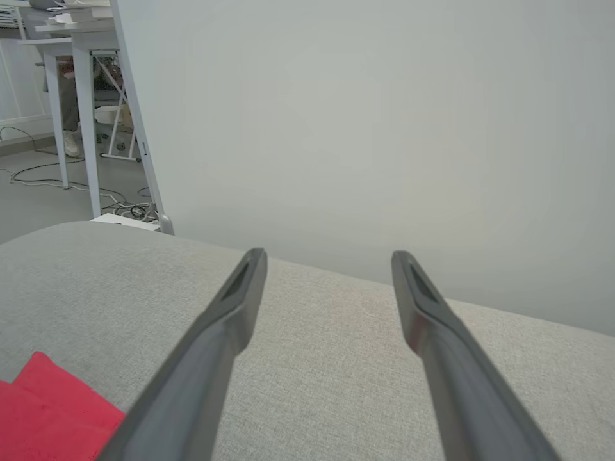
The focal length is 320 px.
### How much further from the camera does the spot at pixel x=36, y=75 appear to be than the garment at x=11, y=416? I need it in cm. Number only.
227.5

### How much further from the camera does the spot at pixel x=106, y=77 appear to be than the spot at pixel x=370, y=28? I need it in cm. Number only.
175.7

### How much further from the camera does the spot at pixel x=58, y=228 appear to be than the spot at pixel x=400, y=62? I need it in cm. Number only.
12.3

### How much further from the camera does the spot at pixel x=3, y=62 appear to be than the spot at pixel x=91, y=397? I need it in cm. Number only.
210.2

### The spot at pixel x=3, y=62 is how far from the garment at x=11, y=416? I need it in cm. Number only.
335.5

